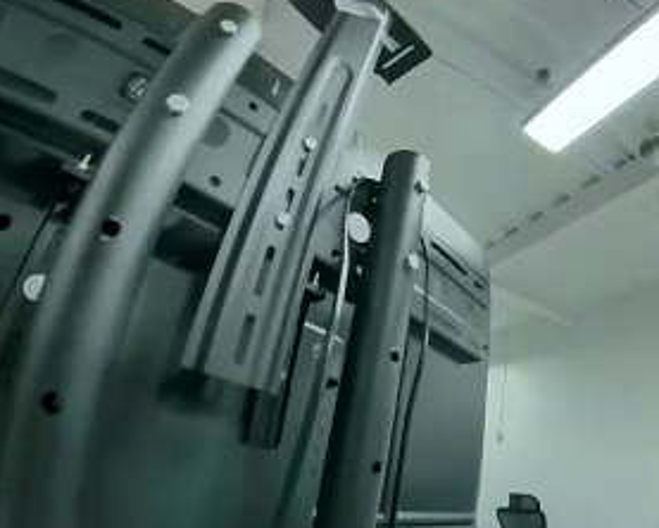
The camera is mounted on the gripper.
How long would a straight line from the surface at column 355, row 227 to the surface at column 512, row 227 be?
253.5 cm.
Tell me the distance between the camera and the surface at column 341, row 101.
40.0 cm.
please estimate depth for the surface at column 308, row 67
38.8 cm.
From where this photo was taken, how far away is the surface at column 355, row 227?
37.0 cm.
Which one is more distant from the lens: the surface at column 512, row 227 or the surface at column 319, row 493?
The surface at column 512, row 227.
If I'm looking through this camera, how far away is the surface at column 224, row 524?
23.9 cm.
